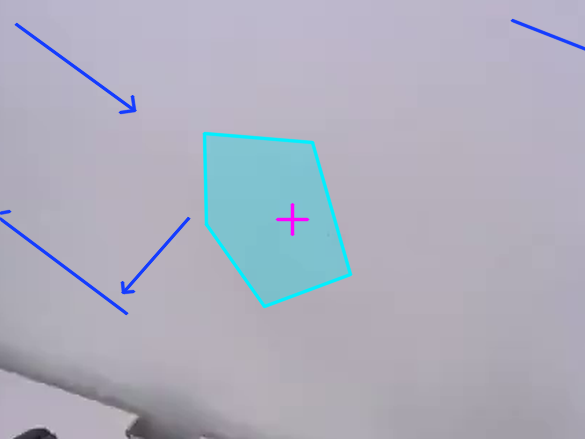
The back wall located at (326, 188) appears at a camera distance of 43.4 cm.
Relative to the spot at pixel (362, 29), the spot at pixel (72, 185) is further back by 11.7 cm.
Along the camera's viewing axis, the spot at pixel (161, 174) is 47.5 cm out.
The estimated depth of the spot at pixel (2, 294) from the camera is 57.8 cm.
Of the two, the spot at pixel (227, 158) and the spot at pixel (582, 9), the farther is the spot at pixel (227, 158).
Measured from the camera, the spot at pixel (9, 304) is 58.1 cm away.
